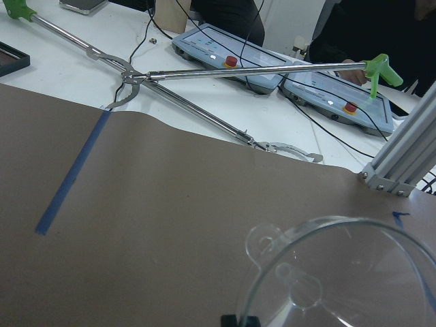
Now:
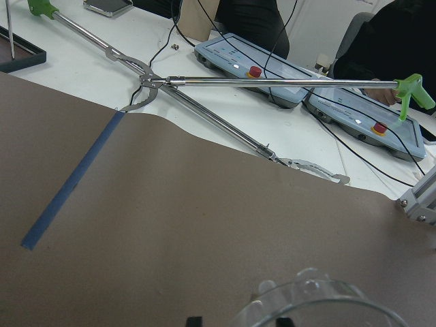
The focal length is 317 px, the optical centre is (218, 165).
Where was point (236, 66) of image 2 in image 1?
[213, 57]
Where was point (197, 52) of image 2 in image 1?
[175, 45]
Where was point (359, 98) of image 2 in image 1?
[332, 80]
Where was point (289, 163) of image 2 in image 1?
[267, 146]
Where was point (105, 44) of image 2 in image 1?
[85, 44]
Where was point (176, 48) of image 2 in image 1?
[154, 41]
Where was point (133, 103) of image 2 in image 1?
[118, 99]
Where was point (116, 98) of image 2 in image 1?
[100, 96]
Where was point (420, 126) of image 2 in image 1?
[390, 102]
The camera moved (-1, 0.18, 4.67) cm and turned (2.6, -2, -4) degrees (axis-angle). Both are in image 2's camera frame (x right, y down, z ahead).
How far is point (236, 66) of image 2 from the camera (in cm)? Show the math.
In image 1: (213, 57)
Lens distortion: small
Without the rotation = (213, 57) rotated by (-2.6, 2, 4) degrees = (231, 73)
Parallax in y = 73 − 66 = 7 px, too small to triangulate
Depth by eye ≈ 74.2 cm
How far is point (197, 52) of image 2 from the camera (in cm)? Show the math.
In image 1: (175, 45)
Lens distortion: small
Without the rotation = (175, 45) rotated by (-2.6, 2, 4) degrees = (195, 59)
Parallax in y = 59 − 52 = 7 px, too small to triangulate
Depth by eye ≈ 76.3 cm
